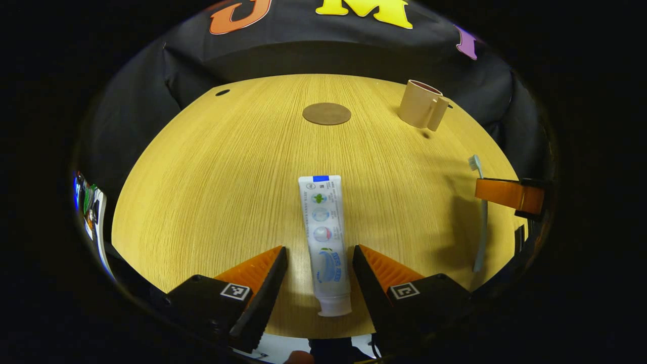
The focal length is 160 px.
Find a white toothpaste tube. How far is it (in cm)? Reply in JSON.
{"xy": [331, 254], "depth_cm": 11.2}
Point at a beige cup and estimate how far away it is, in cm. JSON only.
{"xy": [423, 105], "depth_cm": 20.1}
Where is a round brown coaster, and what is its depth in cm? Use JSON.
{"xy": [324, 112], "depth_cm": 24.5}
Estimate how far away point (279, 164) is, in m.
0.177
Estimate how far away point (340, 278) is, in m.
0.103
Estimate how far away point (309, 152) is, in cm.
19.0
